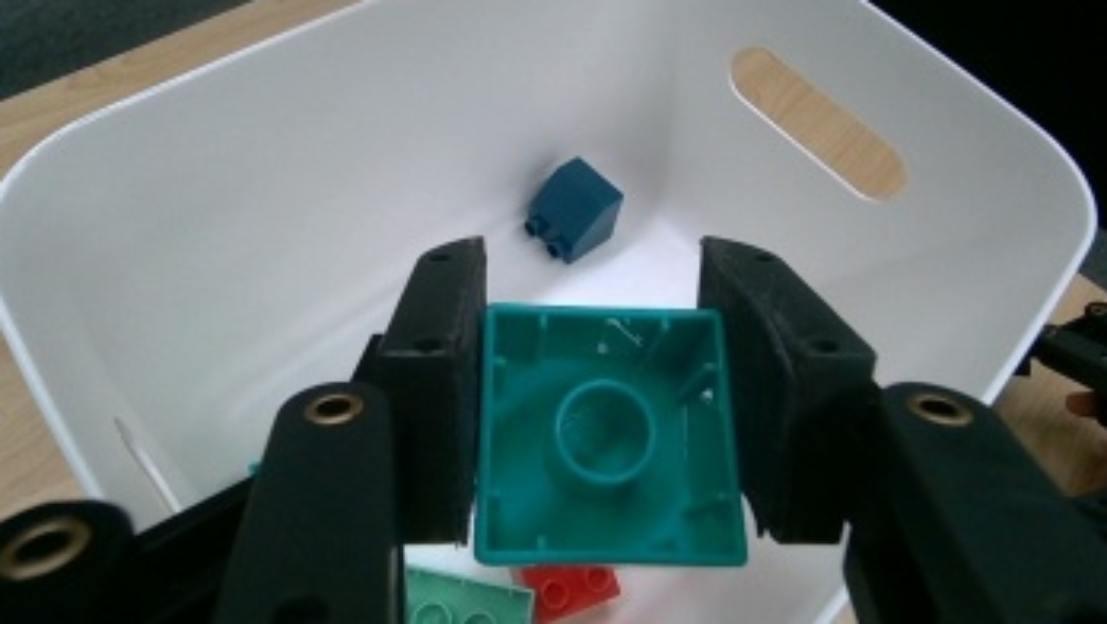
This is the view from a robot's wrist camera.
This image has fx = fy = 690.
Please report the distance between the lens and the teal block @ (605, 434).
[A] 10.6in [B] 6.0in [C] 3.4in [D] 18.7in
[C]
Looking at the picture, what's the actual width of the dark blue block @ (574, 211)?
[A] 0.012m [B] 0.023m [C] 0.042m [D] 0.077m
[C]
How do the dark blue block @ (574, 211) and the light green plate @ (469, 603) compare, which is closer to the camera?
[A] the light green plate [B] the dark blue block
[A]
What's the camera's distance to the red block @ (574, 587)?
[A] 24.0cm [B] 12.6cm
[A]
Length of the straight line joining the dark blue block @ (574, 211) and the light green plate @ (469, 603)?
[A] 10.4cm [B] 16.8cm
[B]
